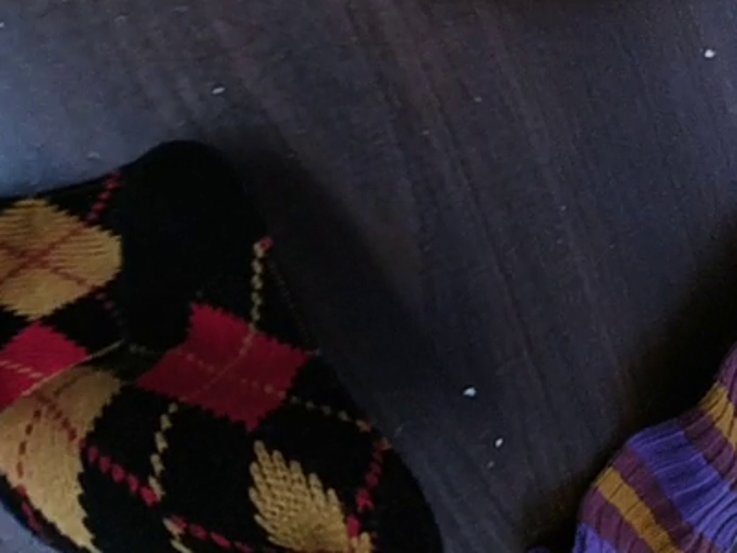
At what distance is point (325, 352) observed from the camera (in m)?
0.18

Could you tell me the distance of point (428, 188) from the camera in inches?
7.11

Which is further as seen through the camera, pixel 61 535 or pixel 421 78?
pixel 421 78

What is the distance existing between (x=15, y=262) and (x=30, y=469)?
0.05m

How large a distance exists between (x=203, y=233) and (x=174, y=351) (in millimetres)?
30

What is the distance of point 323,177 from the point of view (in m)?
0.17

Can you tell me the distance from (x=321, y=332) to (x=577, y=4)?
0.437 ft

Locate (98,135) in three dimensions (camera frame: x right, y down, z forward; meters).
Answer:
(-0.074, -0.038, 0.158)

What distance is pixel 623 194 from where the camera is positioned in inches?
7.72

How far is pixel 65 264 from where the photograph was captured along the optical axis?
5.82 inches

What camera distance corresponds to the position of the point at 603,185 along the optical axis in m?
0.19

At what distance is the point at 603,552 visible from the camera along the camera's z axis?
19.5cm

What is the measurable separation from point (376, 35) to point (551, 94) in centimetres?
5.8

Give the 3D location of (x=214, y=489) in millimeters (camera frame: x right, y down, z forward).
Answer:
(-29, 39, 109)

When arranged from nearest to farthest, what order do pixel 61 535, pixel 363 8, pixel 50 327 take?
pixel 61 535 < pixel 50 327 < pixel 363 8

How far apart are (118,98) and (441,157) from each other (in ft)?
0.31

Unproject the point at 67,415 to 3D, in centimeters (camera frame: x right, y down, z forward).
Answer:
(-7.1, 3.3, 13.4)

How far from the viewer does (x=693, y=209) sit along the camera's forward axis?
204mm

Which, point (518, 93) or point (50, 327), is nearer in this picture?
point (50, 327)

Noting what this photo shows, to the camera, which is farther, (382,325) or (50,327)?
(382,325)

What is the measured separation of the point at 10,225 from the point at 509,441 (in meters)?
0.16

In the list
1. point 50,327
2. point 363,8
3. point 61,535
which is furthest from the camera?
point 363,8

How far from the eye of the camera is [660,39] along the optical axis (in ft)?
0.63
